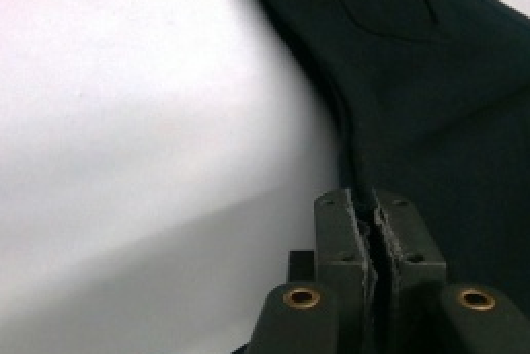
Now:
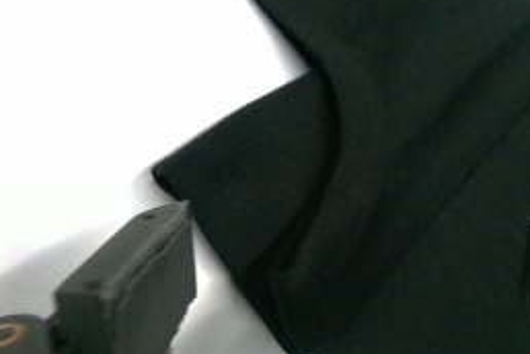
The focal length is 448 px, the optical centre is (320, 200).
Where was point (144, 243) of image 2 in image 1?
on the gripper
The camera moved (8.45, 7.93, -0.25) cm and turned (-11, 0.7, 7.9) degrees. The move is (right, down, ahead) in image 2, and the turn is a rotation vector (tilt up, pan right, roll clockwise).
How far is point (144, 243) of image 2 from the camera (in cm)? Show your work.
Match in image 1: it moves with the camera, so can't triangulate
Depth ≈ 7.7 cm
